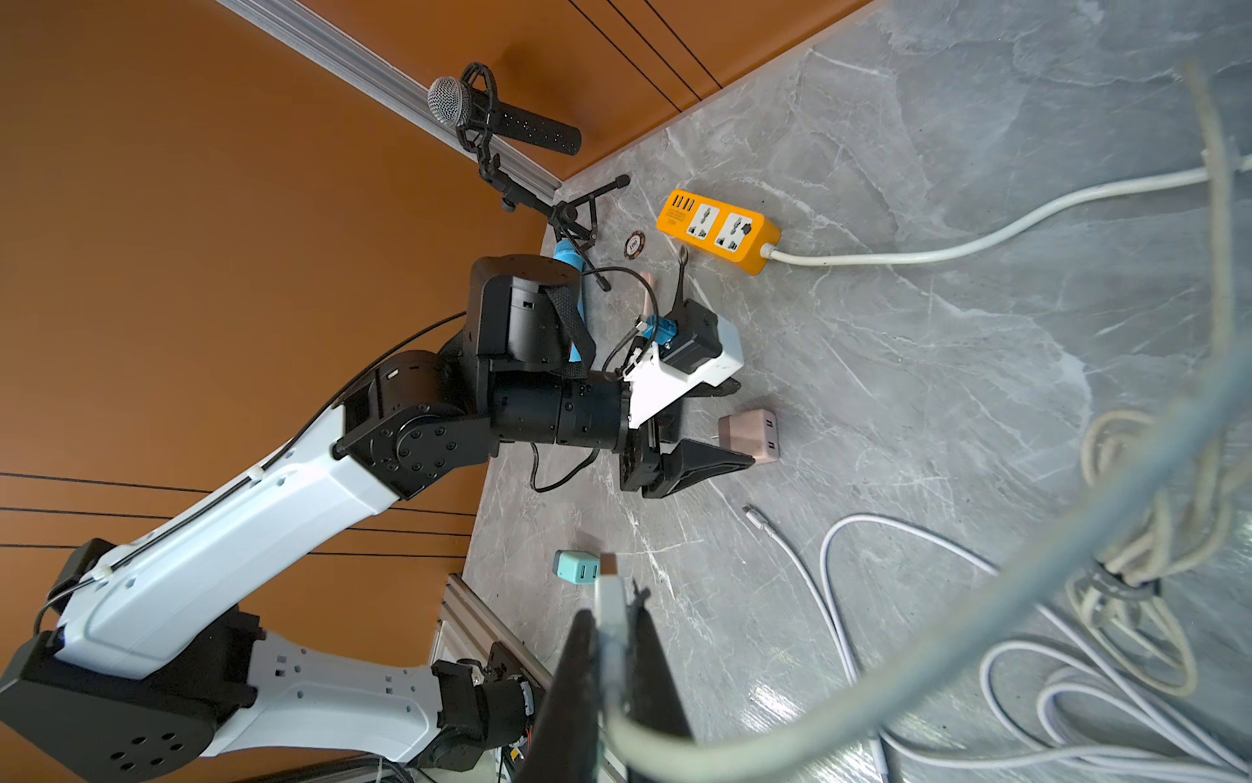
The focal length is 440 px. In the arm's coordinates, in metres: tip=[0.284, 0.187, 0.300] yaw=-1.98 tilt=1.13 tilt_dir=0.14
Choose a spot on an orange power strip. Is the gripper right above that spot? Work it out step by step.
Orange power strip: pixel (718, 231)
Spot straight below the gripper: (957, 611)
Error right in the picture ≈ -0.118 m
Error up in the picture ≈ 0.333 m
Picture right, in the arm's axes = (cos(yaw), sin(yaw)) = (cos(-1.98), sin(-1.98)) = (-0.398, -0.917)
Picture up, in the arm's axes = (-sin(yaw), cos(yaw)) = (0.917, -0.398)
Move = error right × picture right + error up × picture up = -0.118 × (-0.398, -0.917) + 0.333 × (0.917, -0.398) = (0.352, -0.024) m
Goal = tip + move = (0.284, 0.187) + (0.352, -0.024) = (0.636, 0.163) m
Distance to move = √(0.352² + (-0.024)²) = 0.353 m
Lined up (within 0.02 m)? 0.353 ≥ 0.02, so no
